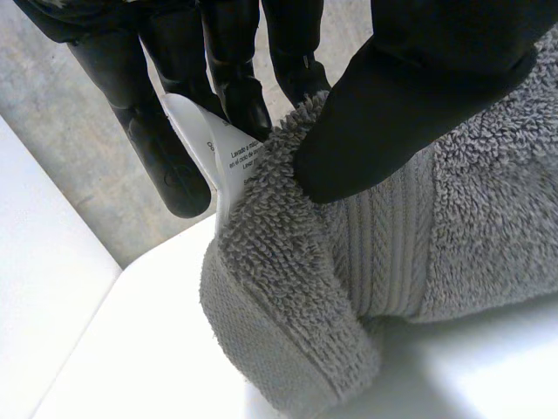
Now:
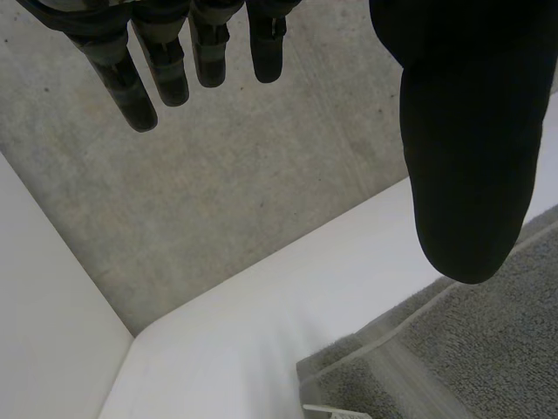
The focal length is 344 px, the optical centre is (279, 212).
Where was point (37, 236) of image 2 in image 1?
[2, 152]
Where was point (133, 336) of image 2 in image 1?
[122, 268]
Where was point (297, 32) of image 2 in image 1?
out of view
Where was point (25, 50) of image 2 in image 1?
out of view
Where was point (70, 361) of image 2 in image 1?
[43, 286]
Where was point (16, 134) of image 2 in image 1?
out of view
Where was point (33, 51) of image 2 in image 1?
out of view
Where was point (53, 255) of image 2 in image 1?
[23, 174]
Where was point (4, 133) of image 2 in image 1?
out of view
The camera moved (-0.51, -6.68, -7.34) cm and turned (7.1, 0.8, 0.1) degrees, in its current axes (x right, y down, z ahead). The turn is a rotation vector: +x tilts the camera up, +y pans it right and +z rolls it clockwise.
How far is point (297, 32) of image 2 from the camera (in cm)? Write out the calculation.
Same point in image 1: out of view, so can't triangulate
Depth ≈ 65.0 cm
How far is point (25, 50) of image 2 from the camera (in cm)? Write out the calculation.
Same point in image 1: out of view, so can't triangulate
Depth ≈ 58.1 cm
